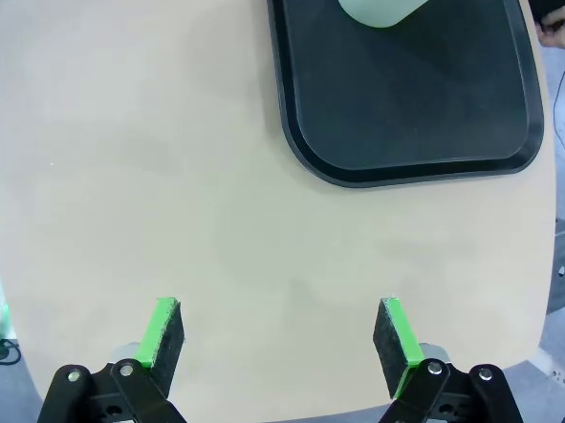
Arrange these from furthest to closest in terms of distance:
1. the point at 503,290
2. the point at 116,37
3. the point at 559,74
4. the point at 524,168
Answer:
the point at 559,74 → the point at 503,290 → the point at 524,168 → the point at 116,37

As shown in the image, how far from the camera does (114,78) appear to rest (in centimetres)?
26.5

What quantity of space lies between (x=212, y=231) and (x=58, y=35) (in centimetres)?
25.0

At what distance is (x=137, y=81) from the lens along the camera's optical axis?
0.267 meters

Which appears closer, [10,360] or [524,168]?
[524,168]

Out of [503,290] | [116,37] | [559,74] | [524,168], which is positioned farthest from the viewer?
[559,74]

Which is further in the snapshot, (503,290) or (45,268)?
(503,290)

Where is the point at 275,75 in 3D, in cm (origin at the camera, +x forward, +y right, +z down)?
(27.3, -0.6, -11.3)

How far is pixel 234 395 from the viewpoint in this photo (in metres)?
0.307

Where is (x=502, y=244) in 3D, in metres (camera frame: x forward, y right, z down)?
(0.302, 0.224, 0.032)

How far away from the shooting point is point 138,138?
0.273 metres

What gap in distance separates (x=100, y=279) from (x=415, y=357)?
0.283 m

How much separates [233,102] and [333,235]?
13.9 cm

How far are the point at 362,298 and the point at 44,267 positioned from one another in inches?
12.14

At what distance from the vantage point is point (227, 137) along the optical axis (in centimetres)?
27.7

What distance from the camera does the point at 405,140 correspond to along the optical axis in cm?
27.9

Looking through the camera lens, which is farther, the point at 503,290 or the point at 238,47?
the point at 503,290

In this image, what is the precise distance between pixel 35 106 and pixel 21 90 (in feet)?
0.099

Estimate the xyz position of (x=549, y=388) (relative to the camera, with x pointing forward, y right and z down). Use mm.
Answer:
(1322, 1499, 969)

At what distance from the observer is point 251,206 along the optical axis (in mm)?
286

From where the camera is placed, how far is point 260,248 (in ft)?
0.952

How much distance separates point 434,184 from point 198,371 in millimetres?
282

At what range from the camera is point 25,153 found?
0.266 meters
